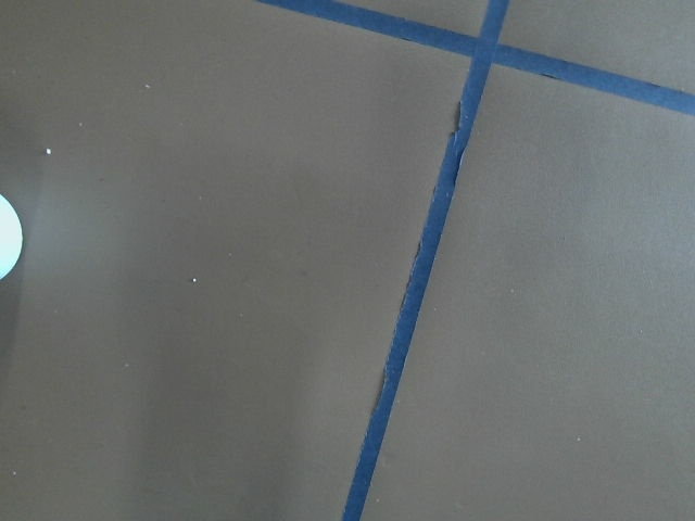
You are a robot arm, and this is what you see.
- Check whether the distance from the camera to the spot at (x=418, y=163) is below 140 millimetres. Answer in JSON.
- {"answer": false}
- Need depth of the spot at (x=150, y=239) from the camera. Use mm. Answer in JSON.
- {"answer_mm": 278}
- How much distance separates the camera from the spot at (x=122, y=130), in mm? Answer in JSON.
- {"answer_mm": 273}
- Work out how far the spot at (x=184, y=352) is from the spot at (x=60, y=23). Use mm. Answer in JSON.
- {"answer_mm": 191}
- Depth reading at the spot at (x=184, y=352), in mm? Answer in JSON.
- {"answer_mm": 283}
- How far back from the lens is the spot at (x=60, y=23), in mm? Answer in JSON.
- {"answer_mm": 269}
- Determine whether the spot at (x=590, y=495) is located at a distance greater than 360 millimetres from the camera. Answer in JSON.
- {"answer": false}
